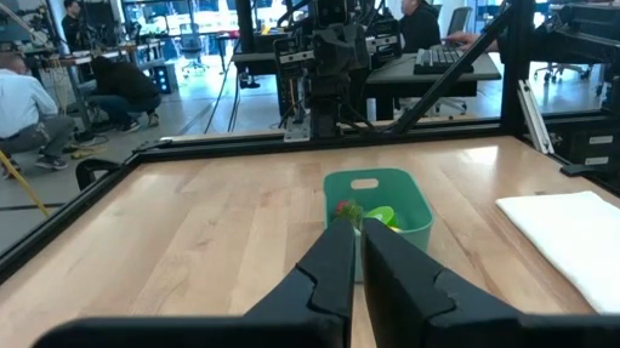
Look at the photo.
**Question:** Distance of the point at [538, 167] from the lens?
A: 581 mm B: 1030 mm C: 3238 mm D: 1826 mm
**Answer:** A

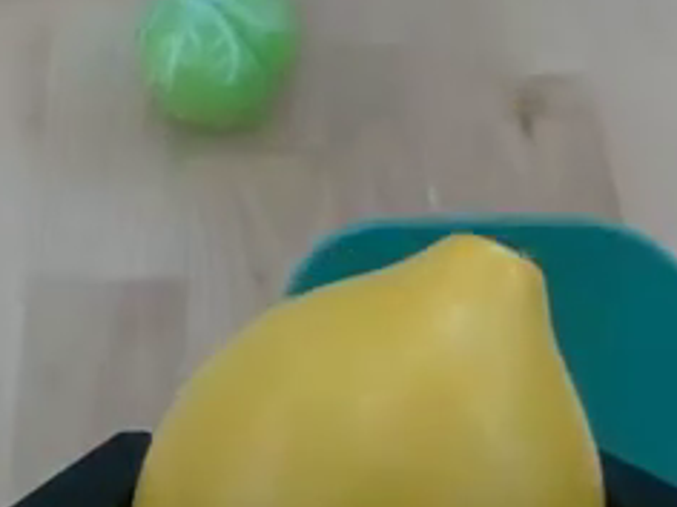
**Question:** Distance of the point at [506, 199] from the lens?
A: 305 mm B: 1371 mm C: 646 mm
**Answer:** A

